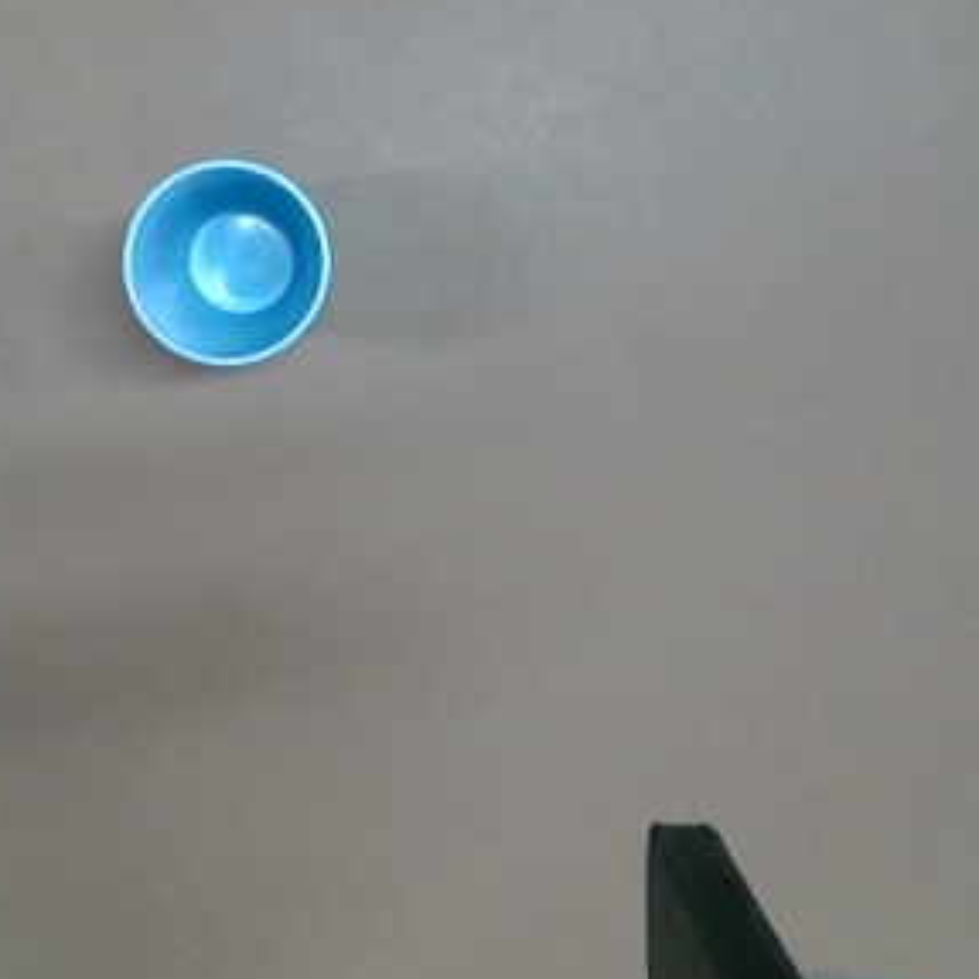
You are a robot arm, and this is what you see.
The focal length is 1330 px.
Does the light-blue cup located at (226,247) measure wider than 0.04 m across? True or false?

true

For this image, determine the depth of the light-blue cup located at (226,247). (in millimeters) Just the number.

593

